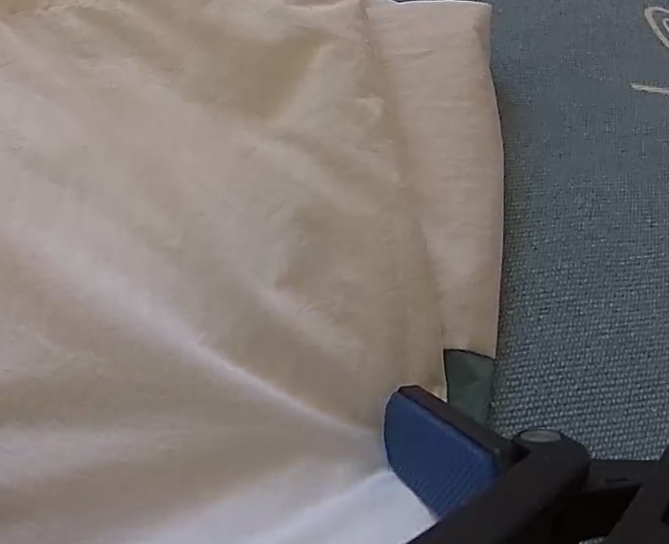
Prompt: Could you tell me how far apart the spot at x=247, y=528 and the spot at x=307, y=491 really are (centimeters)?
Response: about 1.4cm

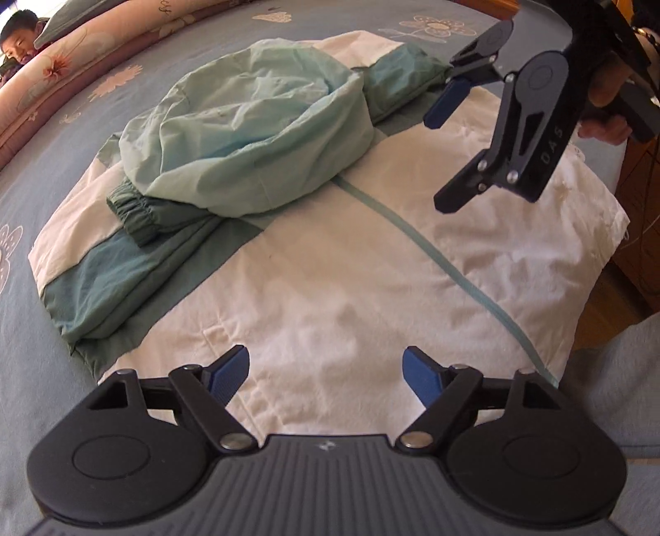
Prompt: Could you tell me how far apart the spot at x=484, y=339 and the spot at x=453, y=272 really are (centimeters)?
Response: about 5.4cm

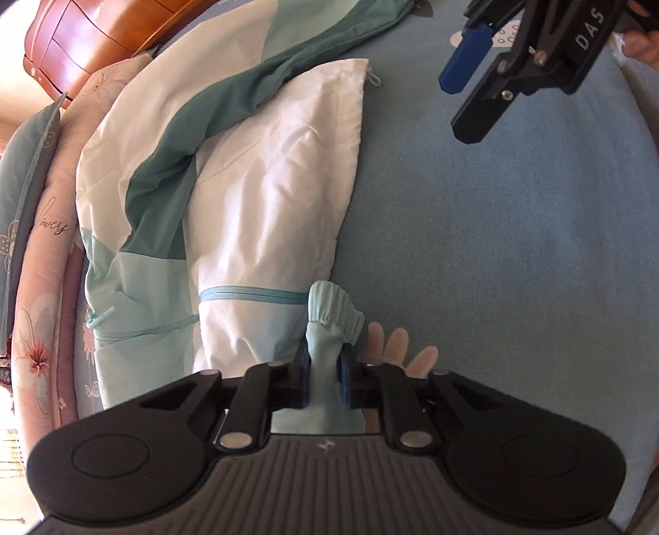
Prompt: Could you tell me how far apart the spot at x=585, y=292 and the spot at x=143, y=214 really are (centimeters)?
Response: about 38.7cm

